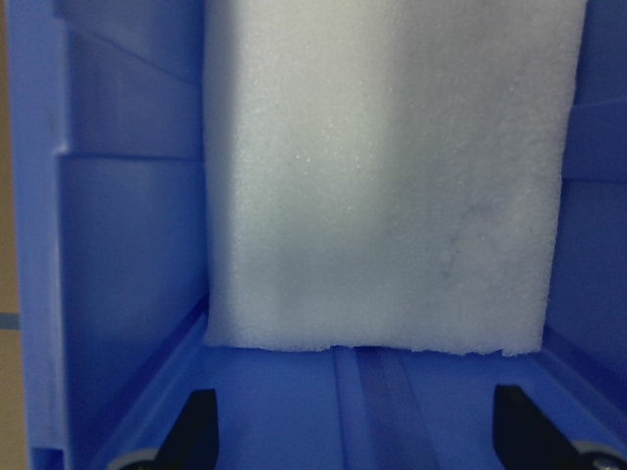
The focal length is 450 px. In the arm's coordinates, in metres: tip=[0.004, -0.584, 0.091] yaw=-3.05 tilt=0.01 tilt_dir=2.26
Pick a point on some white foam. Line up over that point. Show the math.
White foam: at (378, 177)
Going straight down, the gripper lands at: (341, 338)
Offset right in the image ~ 0.018 m
Offset up in the image ~ 0.078 m
Image right, in the arm's axes = (cos(yaw), sin(yaw)) = (cos(-3.05), sin(-3.05)) = (-0.996, -0.091)
Image up, in the arm's axes = (-sin(yaw), cos(yaw)) = (0.091, -0.996)
Move = offset right * image right + offset up * image up = 0.018 * (-0.996, -0.091) + 0.078 * (0.091, -0.996) = (-0.011, -0.079) m
Goal = tip + move = (0.004, -0.584) + (-0.011, -0.079) = (-0.007, -0.663) m
Distance to move = sqrt((-0.011)**2 + (-0.079)**2) = 0.080 m
Lined up before the move (within 0.02 m)? 0.080 >= 0.02, so no
